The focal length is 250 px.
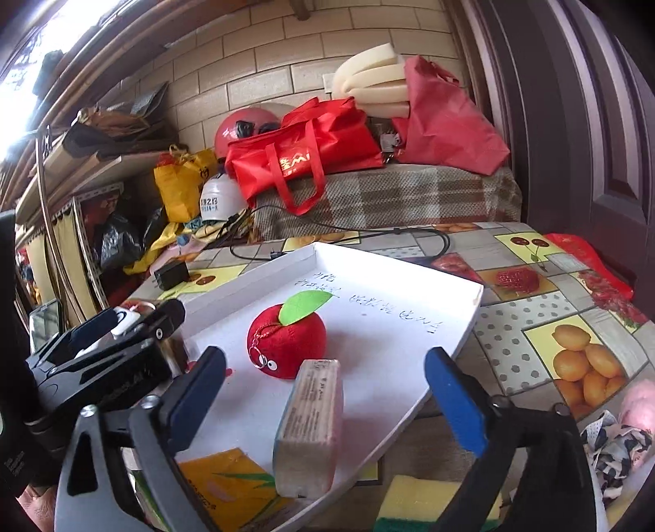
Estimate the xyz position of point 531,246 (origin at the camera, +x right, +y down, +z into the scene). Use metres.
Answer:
(0.369, -0.054, 0.335)

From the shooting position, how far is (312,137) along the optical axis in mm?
526

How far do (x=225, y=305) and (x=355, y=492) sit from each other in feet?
0.829

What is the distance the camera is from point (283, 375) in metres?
0.189

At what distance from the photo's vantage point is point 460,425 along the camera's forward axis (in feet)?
0.224

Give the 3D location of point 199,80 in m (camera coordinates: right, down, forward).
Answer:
(-0.541, -0.850, 0.739)

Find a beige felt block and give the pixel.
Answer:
(311, 426)

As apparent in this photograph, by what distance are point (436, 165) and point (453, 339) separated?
0.492 meters

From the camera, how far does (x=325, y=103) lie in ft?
1.871

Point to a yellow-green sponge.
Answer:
(418, 503)

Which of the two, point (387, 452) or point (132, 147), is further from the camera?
point (132, 147)

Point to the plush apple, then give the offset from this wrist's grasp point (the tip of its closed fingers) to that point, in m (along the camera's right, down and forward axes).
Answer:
(287,340), offset (-0.029, 0.010, 0.054)

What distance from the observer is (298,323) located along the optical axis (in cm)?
19.2

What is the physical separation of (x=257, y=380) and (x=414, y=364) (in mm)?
135

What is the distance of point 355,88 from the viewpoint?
549 mm

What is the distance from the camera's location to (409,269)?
0.265 metres

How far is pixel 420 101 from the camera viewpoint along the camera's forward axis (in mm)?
467

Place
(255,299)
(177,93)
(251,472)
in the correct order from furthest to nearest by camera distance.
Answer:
(177,93) > (255,299) > (251,472)

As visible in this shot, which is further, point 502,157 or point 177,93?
point 177,93

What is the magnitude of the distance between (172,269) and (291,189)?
0.342 m
